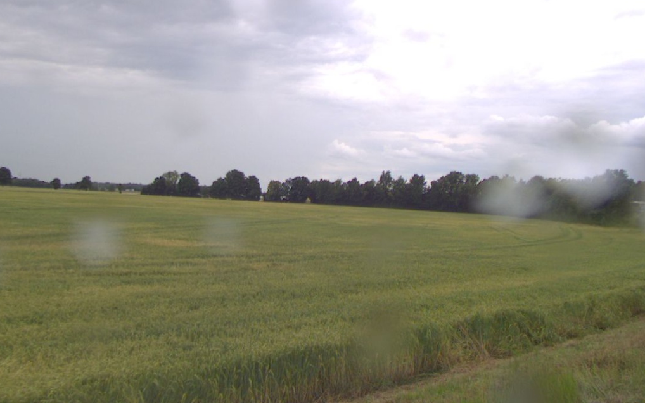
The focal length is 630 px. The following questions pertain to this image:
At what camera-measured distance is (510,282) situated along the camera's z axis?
20518 millimetres

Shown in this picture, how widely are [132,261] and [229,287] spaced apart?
6.00 metres

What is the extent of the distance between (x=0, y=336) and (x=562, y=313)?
38.6ft

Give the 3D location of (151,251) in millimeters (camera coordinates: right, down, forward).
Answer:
(-6726, 1872, 24026)

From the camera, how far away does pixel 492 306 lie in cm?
1300

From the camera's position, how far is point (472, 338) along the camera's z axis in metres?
11.2

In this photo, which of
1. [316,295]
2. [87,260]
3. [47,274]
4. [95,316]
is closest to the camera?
[95,316]

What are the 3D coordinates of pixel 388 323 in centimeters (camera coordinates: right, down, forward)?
(110, 199, 1081)

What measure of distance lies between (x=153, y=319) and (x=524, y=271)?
18.5 metres

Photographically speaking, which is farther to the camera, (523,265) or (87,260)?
(523,265)

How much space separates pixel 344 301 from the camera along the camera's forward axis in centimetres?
1402

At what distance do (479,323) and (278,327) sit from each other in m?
3.71

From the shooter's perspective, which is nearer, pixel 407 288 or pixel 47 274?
pixel 47 274

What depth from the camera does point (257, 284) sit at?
15.9 m

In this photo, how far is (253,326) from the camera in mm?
10134

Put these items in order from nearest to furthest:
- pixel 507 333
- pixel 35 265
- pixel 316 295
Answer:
pixel 507 333
pixel 316 295
pixel 35 265

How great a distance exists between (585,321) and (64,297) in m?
11.4

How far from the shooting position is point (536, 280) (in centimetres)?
2076

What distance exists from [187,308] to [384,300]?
191 inches

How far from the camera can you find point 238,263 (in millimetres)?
21334

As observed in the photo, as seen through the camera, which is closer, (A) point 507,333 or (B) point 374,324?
(B) point 374,324

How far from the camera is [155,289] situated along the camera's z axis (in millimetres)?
14043

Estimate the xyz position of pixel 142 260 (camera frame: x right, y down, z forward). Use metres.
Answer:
(-5.99, 1.88, 20.44)
